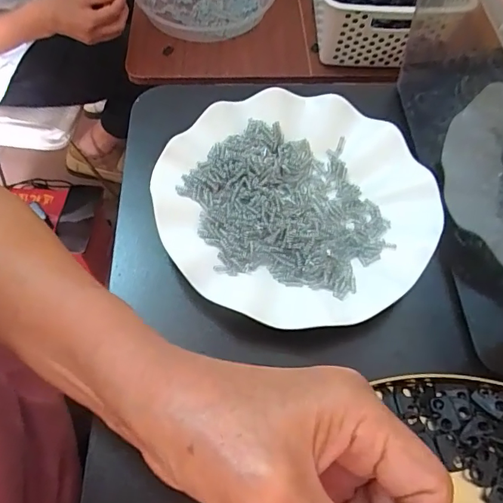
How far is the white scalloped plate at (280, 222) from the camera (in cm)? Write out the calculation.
Edges: (152, 207), (442, 207)
Actual size: about 20.0 cm
Size in pixels = 442 - 152 = 290 px
Focal length: about 460 px
Depth = focal length * actual size / size in pixels = 460 * 20.0 / 290 = 31.7 cm
